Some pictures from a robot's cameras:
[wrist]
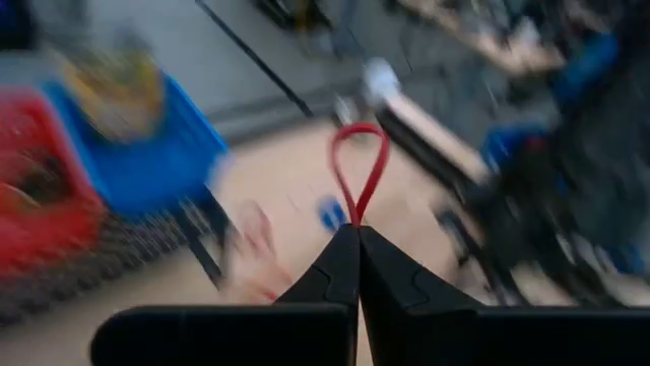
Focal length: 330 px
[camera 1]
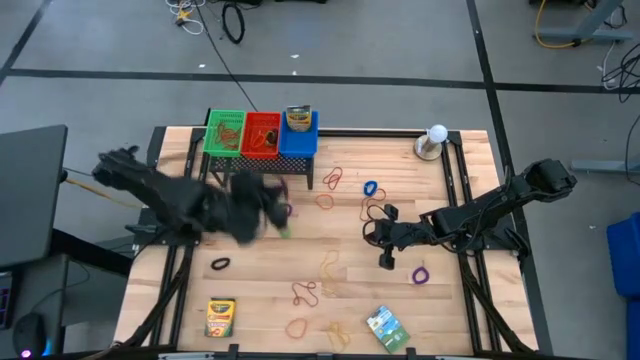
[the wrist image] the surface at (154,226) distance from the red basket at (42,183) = 4.1 inches
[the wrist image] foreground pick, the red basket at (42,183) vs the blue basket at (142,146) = The red basket
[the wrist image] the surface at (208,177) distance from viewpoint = 13.0 inches
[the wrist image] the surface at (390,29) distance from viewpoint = 119.3 inches
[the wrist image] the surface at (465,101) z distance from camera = 110.9 inches
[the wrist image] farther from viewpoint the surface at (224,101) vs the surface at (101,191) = The surface at (224,101)
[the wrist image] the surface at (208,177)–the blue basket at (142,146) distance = 3.9 inches
